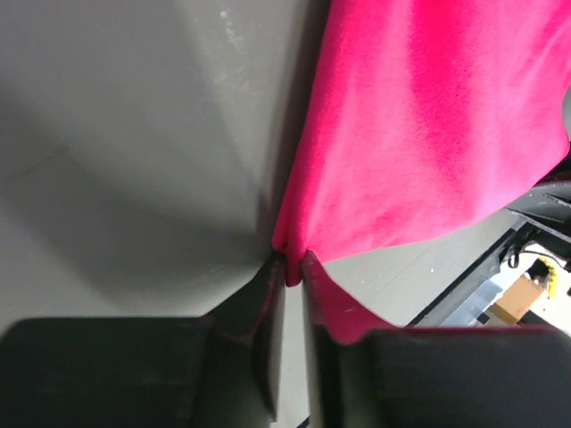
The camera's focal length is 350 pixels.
Prompt: How far away from the viewer does the spot at pixel (52, 349) sit?
Response: About 0.033 m

Prompt: Is the distance from the camera to the spot at pixel (398, 188) smaller than the distance from the camera to the spot at pixel (70, 51)? (Y/N)
Response: N

Prompt: The spot at pixel (335, 349) is how far from the camera?
Response: About 0.043 m

Prompt: What's the camera depth reading for the spot at pixel (210, 154)?
Response: About 0.095 m

